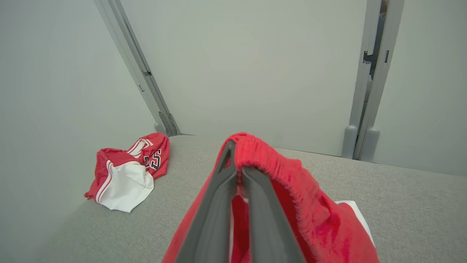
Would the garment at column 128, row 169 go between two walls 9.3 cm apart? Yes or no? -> No
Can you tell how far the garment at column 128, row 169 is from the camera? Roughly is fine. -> Maybe 42 cm.
